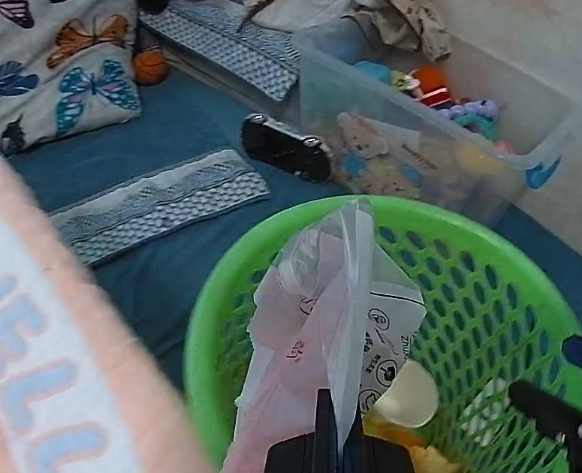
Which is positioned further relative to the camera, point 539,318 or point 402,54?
point 402,54

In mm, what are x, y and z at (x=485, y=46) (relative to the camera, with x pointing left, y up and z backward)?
(-351, 363, -758)

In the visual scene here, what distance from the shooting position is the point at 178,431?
0.227 metres

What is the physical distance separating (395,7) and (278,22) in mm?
236

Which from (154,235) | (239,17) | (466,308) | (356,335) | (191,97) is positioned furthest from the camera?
(191,97)

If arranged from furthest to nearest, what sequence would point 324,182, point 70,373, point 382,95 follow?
point 324,182, point 382,95, point 70,373

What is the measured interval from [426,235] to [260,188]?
1.552ft

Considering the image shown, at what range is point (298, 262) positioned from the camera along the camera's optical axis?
0.150 m

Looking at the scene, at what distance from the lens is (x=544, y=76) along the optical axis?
700 mm

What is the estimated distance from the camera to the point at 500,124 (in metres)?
0.792

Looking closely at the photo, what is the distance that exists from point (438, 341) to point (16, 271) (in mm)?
362

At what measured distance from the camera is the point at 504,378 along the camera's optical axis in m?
0.341

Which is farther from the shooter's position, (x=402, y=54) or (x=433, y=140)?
(x=402, y=54)

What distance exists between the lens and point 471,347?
377 millimetres

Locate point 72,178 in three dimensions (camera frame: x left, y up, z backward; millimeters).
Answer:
(417, 119, -811)

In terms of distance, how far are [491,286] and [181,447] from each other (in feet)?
0.854

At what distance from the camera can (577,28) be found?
0.611m

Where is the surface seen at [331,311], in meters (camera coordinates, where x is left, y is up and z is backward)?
(-0.011, -0.021, -0.128)

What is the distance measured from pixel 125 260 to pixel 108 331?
0.445 meters

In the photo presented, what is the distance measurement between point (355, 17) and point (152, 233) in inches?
20.79

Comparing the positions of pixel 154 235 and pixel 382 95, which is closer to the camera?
pixel 382 95

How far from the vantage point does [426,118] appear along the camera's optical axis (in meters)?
0.577

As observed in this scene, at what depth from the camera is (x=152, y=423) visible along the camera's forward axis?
8.98 inches
